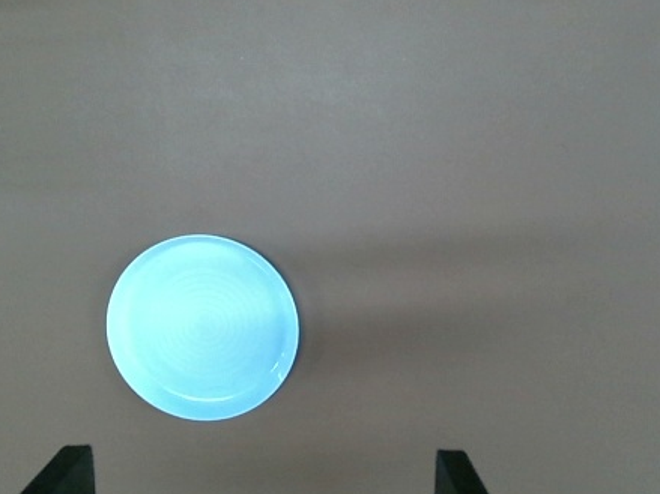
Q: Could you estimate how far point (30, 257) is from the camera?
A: approx. 558mm
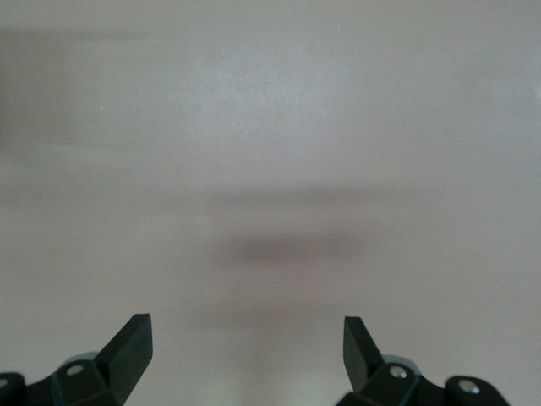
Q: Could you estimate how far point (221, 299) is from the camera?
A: approx. 590mm
